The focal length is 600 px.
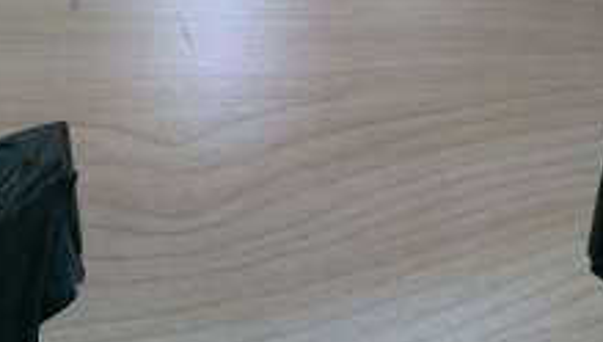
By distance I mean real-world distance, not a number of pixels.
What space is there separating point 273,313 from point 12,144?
0.243 ft

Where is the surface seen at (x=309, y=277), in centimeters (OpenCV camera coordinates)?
(0.2, 2.5, 14.6)

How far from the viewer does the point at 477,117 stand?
20.5cm

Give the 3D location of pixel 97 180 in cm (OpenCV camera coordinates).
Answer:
(-5.2, 0.2, 15.2)

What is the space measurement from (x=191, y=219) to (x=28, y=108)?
0.190 ft

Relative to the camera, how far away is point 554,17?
268 millimetres

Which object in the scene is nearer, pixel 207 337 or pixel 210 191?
pixel 207 337

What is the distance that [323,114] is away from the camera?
0.19 meters

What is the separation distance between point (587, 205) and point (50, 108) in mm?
162

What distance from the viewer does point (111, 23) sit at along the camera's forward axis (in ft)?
0.65

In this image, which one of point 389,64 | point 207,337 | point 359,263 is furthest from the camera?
point 389,64

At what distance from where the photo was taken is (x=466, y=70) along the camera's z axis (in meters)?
0.22

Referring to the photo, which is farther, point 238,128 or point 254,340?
point 238,128

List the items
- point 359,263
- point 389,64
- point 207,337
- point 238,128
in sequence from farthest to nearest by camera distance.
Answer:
point 389,64 > point 238,128 > point 359,263 > point 207,337

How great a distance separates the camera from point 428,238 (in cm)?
16.3

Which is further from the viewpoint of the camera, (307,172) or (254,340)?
(307,172)

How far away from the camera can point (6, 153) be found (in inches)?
3.18

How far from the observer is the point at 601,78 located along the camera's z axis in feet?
0.79

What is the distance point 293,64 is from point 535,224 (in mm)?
91

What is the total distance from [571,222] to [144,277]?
0.404 feet

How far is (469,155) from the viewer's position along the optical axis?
190 millimetres

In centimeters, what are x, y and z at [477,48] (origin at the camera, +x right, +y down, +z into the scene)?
(6.9, -4.8, 23.6)

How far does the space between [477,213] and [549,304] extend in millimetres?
30
